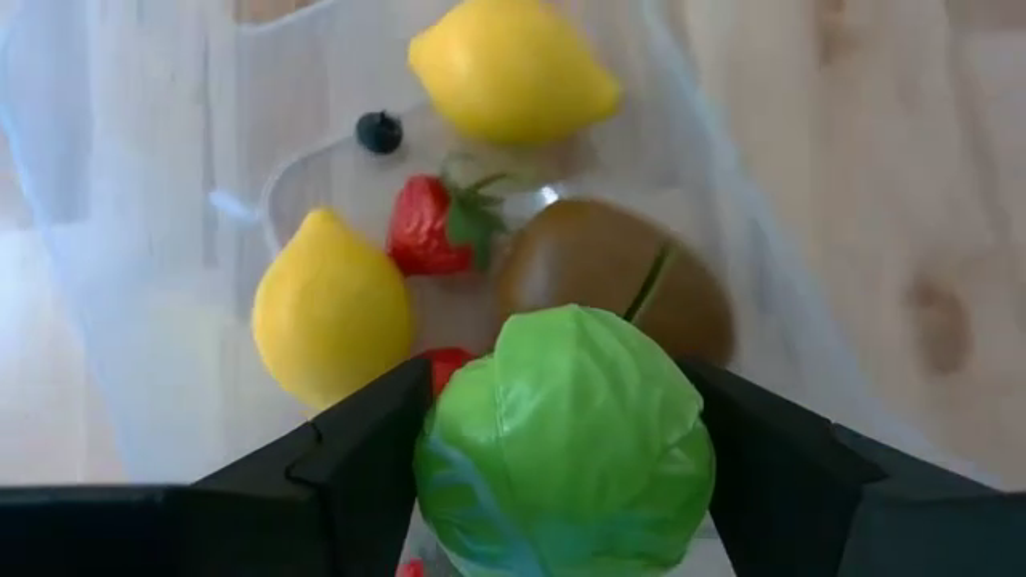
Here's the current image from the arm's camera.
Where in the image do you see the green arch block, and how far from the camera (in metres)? I don't see any green arch block in this image.
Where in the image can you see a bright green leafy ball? [565, 441]
